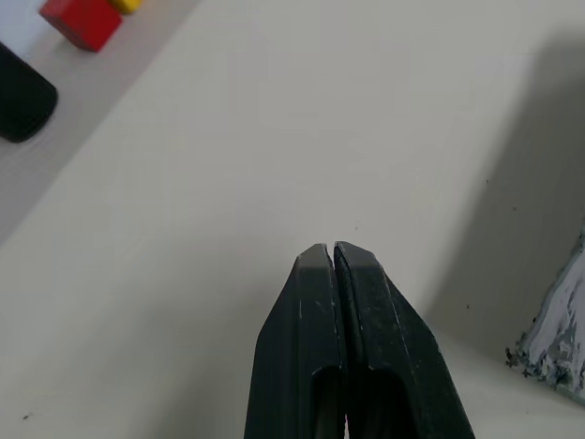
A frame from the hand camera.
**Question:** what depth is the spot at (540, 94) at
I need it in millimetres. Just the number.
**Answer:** 156

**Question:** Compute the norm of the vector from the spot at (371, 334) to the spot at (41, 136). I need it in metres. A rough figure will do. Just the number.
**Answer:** 0.36

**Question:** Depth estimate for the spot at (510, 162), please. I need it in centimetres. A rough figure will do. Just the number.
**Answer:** 15

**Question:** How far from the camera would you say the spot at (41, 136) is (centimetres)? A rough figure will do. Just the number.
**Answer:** 32

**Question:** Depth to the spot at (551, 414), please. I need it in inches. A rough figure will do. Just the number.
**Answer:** 4

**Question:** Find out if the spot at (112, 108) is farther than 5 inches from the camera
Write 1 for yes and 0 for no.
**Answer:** 1

